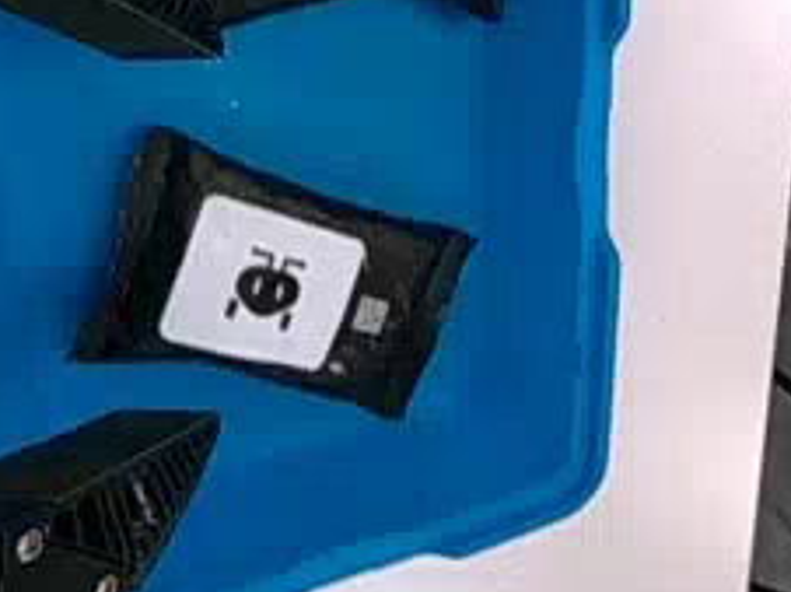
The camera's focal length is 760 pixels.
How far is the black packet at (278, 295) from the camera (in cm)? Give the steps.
True size ≈ 13.5 cm
Opposite edges: (121, 245), (431, 344)
Size in pixels = √((431 - 121)² + (344 - 245)²) = 325 px
Distance = focal length · true size / size in pixels = 760 · 13.5 / 325 = 31.6 cm
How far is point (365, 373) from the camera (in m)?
0.330
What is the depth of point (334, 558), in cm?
29.1
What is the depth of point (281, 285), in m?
0.299
